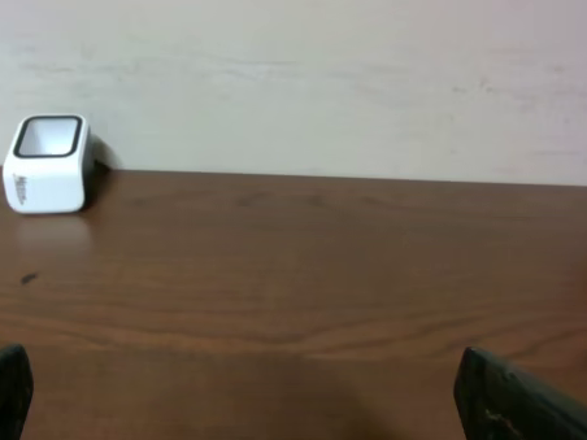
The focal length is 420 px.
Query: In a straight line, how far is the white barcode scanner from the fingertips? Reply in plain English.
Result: The gap from the gripper tips to the white barcode scanner is around 44.6cm.
